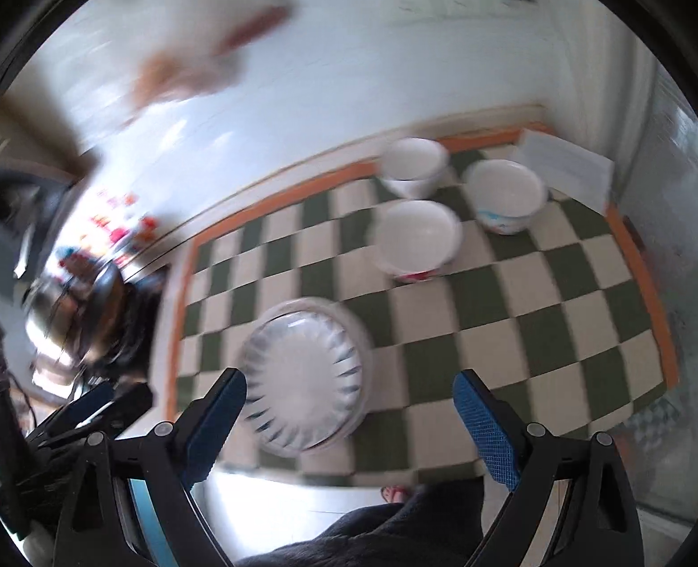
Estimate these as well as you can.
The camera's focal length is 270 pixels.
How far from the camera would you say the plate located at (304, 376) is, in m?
0.34 m
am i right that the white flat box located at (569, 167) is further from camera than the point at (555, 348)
Yes
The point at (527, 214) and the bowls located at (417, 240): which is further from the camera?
The bowls located at (417, 240)
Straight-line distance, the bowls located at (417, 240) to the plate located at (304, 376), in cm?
24 cm
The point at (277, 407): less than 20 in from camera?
Yes
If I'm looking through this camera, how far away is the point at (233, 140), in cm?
45 cm
